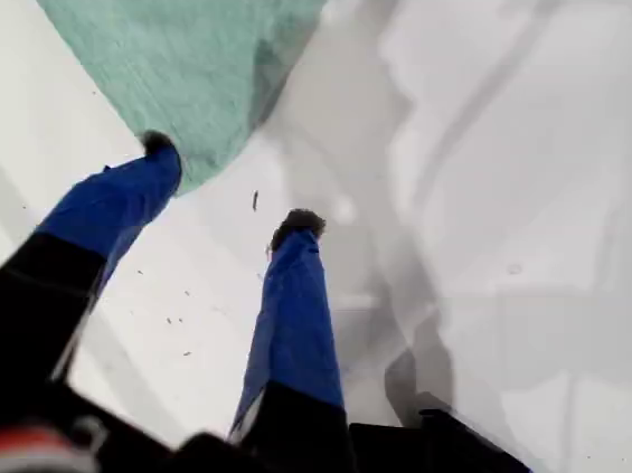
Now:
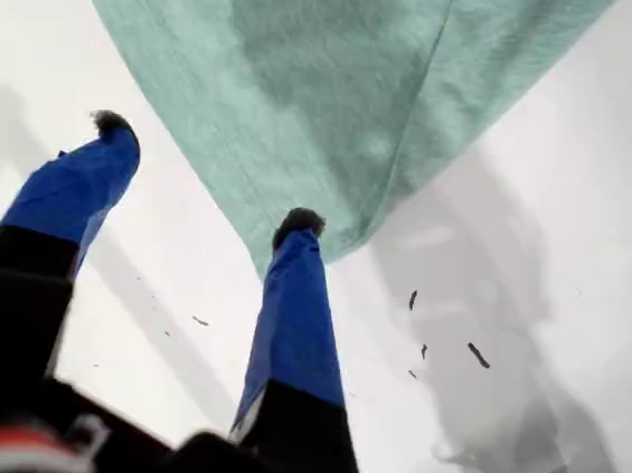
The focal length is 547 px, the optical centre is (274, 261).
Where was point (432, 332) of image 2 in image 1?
[273, 226]
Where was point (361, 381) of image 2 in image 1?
[220, 288]
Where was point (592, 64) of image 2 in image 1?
out of view
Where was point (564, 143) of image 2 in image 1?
[353, 28]
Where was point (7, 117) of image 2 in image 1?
out of view
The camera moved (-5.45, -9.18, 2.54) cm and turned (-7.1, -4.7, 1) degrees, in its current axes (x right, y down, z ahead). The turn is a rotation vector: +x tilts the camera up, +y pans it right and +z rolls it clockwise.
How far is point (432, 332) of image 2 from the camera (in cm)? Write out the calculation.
Same point in image 1: (273, 226)
Lens distortion: small
With the camera's turn undone = (273, 226) rotated by (7.1, 4.7, -1) degrees = (317, 156)
Parallax in y = 156 - 332 = -176 px
Pixels from centre = 156 - 261 = -105 px
Depth = (focal length * move down - pixels from centre * move ahead) / parallax = (547 * (-9.18) - (-105) * 2.54) / (-176) = (-5021.46 - (-266.7)) / (-176) = -4754.76 / (-176) = 27.0 cm
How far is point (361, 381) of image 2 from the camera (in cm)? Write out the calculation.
Same point in image 1: (220, 288)
Lens distortion: small
With the camera's turn undone = (220, 288) rotated by (7.1, 4.7, -1) degrees = (265, 221)
Parallax in y = 221 - 381 = -160 px
Pixels from centre = 221 - 261 = -40 px
Depth = (focal length * move down - pixels from centre * move ahead) / parallax = (547 * (-9.18) - (-40) * 2.54) / (-160) = (-5021.46 - (-101.6)) / (-160) = -4919.86 / (-160) = 30.7 cm
